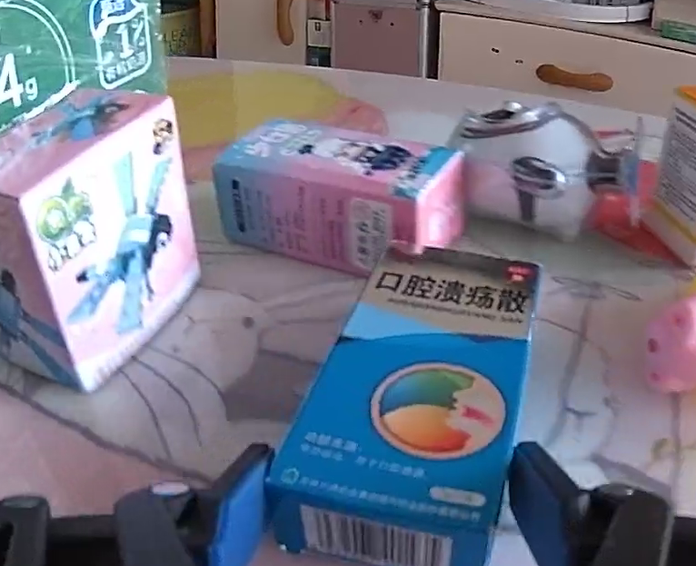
Comparing how far the blue medicine box at 412,417 and the pink cube box at 73,234 are from the camera, the nearer is the blue medicine box.
Depth comparison of the white toy at 538,181 and the surface at 455,396: the farther is the white toy at 538,181.
The direct distance between the pink cube box at 73,234 and the white toy at 538,181 works out to 15.6 cm.
